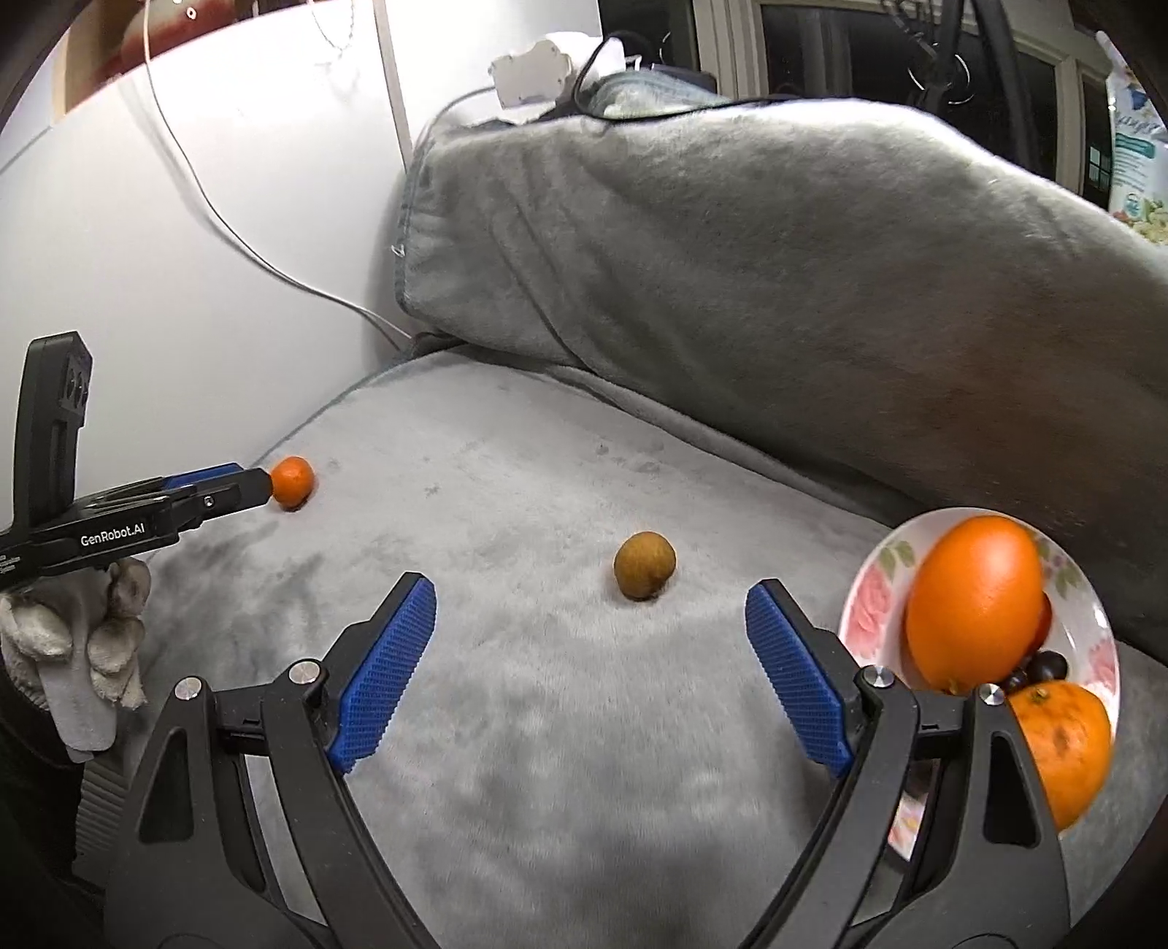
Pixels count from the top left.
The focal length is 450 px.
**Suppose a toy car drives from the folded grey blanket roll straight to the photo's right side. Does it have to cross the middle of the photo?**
no

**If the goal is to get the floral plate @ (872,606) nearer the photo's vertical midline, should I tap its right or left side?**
right

